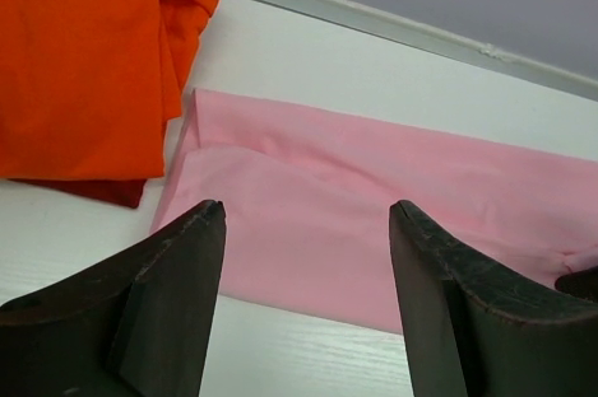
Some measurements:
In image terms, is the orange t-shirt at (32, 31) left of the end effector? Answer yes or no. Yes
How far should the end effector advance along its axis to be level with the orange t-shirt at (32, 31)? 8.2 in
